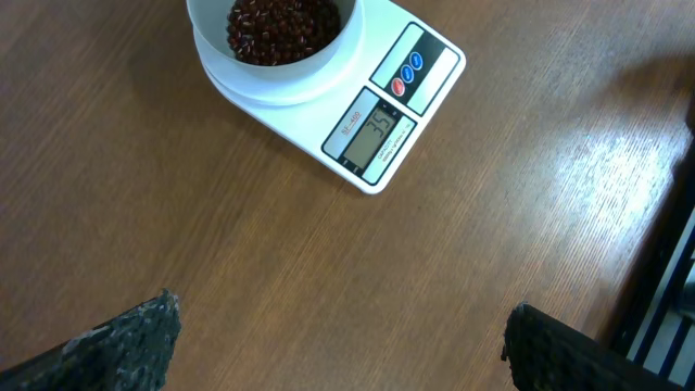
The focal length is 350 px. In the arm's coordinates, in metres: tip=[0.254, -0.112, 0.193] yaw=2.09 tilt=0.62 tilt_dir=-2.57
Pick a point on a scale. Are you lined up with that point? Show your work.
Scale: at (351, 110)
Going straight down, the gripper lands at: (354, 275)
Error right in the image ≈ -0.004 m
Error up in the image ≈ 0.137 m
Image right, in the arm's axes = (cos(yaw), sin(yaw)) = (cos(2.09), sin(2.09)) = (-0.496, 0.868)
Image up, in the arm's axes = (-sin(yaw), cos(yaw)) = (-0.868, -0.496)
Move = error right · image right + error up · image up = -0.004 · (-0.496, 0.868) + 0.137 · (-0.868, -0.496) = (-0.117, -0.071) m
Goal = tip + move = (0.254, -0.112) + (-0.117, -0.071) = (0.137, -0.183) m
Distance to move = √((-0.117)² + (-0.071)²) = 0.137 m
Lined up (within 0.02 m)? 0.137 ≥ 0.02, so no
